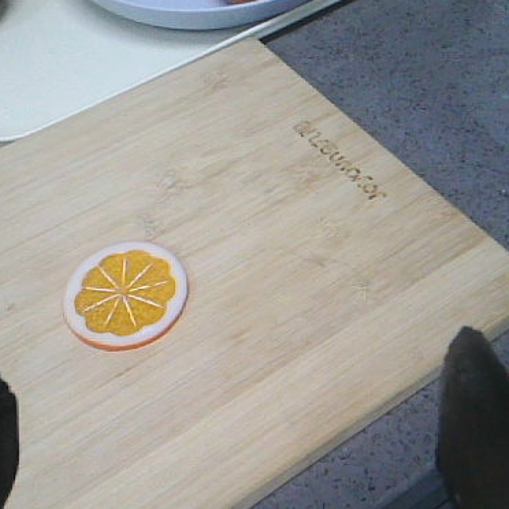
Would the orange at <125, 298> go between two walls 71 mm apart? Yes or no?
yes

I want to know how far the orange at <125, 298> is from the camera.
304 mm

